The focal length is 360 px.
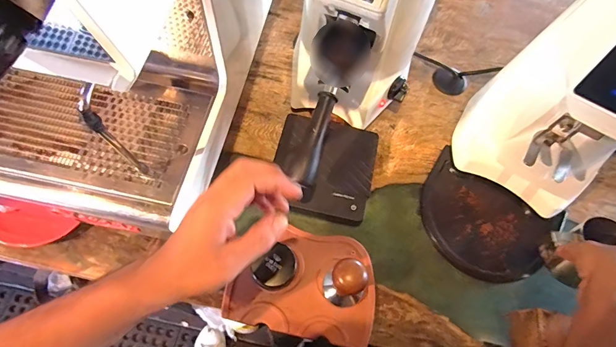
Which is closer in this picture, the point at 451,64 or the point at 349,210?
the point at 349,210

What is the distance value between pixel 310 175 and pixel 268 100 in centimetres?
22.8

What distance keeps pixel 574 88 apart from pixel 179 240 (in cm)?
41.6

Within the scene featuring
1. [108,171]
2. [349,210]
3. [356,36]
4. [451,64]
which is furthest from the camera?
[451,64]

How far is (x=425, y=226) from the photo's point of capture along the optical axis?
1.865 feet

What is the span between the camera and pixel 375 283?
1.724ft

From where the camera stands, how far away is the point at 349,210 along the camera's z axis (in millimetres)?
546

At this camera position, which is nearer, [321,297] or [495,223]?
[321,297]

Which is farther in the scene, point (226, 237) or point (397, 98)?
point (397, 98)

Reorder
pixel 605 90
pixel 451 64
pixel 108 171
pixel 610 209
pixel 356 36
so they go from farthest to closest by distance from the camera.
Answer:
pixel 451 64 → pixel 610 209 → pixel 356 36 → pixel 108 171 → pixel 605 90

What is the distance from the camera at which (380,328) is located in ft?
1.65

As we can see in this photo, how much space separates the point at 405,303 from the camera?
0.52 meters

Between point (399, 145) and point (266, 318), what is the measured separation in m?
0.35

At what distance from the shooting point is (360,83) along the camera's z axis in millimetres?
575

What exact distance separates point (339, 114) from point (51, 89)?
1.380 feet

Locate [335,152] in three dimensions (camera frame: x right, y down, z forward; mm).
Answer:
(44, -34, 577)

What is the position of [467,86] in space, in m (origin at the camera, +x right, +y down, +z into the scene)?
(0.304, -0.165, 0.683)

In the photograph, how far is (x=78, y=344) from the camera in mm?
298

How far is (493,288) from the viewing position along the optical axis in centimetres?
53.9

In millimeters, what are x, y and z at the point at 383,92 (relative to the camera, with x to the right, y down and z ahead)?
(126, -134, 598)

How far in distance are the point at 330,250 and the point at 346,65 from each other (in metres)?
0.28

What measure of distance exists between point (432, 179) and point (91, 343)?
0.51 meters

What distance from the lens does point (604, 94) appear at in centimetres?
36.2
